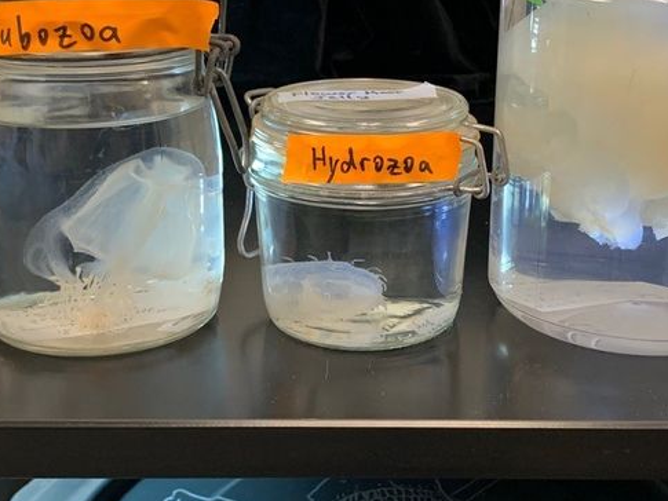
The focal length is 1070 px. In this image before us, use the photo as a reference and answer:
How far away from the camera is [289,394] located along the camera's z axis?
0.54m

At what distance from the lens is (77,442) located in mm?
510

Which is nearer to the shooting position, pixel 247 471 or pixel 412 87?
pixel 247 471

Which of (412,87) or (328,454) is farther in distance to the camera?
(412,87)

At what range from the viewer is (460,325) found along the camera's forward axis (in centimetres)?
62

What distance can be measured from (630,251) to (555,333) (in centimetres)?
6

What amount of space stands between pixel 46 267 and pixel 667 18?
0.35 metres

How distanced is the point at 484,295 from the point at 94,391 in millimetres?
253

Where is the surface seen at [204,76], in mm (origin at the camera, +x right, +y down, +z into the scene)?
(-72, -97, 598)

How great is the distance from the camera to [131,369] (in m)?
0.57

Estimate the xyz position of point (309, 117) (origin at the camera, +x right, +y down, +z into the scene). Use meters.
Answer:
(-0.01, -0.07, 0.57)

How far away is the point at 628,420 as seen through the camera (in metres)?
0.51

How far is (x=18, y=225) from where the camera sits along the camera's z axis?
59 centimetres

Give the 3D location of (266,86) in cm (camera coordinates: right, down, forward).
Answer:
(-7, -17, 111)

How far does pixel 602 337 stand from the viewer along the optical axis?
0.58 metres

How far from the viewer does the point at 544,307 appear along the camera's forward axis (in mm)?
618

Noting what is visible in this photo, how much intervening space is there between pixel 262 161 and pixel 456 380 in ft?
0.52

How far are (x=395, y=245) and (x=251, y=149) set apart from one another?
101 millimetres

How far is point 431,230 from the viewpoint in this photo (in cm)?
59

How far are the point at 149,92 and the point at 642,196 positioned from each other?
270 mm
